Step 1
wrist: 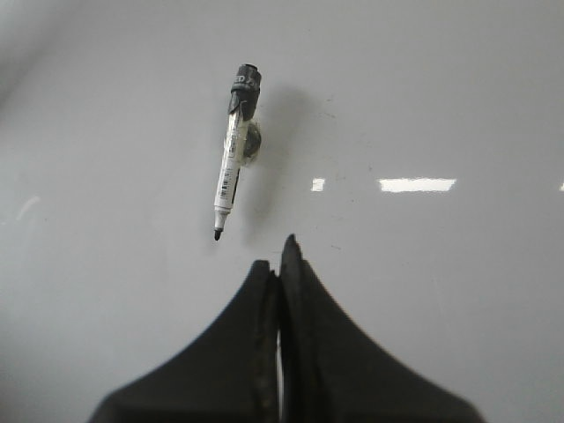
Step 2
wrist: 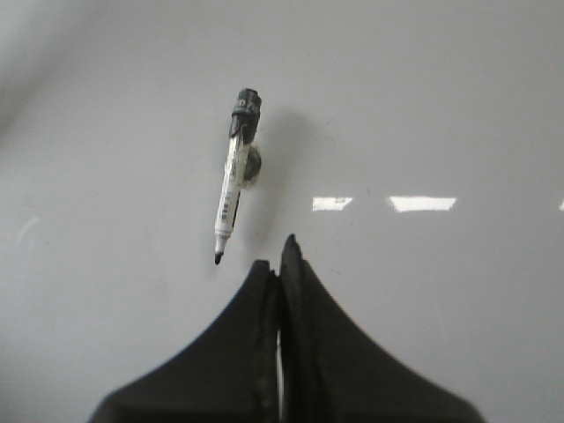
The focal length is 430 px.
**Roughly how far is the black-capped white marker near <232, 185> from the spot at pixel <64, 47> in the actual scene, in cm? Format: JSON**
{"answer_cm": 19.8}

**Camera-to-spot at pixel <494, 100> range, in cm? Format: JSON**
{"answer_cm": 36.4}

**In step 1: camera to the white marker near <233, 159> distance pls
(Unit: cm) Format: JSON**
{"answer_cm": 33.1}

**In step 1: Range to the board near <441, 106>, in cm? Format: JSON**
{"answer_cm": 35.5}

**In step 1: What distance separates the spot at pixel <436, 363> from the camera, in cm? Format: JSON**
{"answer_cm": 33.7}

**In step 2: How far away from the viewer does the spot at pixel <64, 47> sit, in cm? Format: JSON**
{"answer_cm": 38.0}

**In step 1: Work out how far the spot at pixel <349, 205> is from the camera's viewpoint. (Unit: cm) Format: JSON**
{"answer_cm": 35.1}

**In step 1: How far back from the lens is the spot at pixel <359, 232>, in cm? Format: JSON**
{"answer_cm": 34.8}

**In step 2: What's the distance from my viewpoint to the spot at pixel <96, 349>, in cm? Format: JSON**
{"answer_cm": 34.5}

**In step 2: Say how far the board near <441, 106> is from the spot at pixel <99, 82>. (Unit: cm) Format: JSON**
{"answer_cm": 29.2}

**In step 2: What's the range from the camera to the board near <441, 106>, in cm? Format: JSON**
{"answer_cm": 36.5}

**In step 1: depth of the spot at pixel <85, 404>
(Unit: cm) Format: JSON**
{"answer_cm": 33.9}

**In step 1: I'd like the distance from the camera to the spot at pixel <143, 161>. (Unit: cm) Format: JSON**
{"answer_cm": 35.7}

